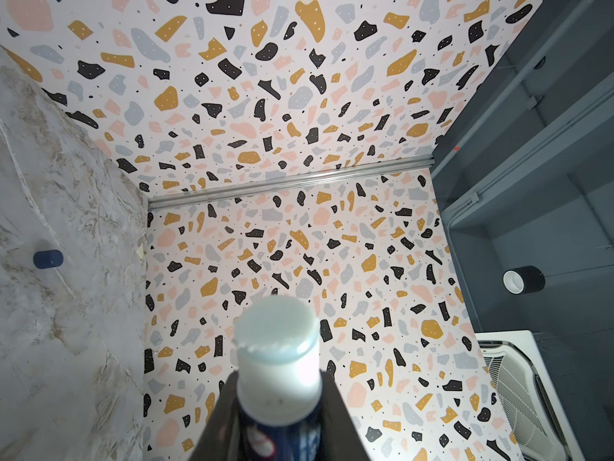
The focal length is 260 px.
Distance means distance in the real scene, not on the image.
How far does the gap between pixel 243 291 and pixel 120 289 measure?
0.316m

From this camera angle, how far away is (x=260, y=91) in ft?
1.828

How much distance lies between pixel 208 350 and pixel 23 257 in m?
0.469

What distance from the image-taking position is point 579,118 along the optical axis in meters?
1.912

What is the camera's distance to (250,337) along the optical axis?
0.063m

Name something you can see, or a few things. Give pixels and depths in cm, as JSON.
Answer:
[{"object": "blue-and-white cylindrical glue stick", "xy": [278, 347], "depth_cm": 6.2}]

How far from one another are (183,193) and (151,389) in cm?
53.1

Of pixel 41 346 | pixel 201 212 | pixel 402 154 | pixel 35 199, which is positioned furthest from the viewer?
pixel 402 154

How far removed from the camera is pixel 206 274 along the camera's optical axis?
754 millimetres

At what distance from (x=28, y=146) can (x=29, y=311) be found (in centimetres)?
23.6

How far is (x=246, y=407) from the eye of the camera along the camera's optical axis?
0.067 m

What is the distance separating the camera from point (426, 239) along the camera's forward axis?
880 mm

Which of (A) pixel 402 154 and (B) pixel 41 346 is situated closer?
(B) pixel 41 346

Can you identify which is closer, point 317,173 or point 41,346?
point 41,346

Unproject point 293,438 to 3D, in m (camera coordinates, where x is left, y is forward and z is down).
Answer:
(0.004, 0.067, 0.052)

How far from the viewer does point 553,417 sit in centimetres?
193.4

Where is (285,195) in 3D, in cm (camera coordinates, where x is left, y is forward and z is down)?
(7.5, 86.4, -10.6)

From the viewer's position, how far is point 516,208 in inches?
108.08
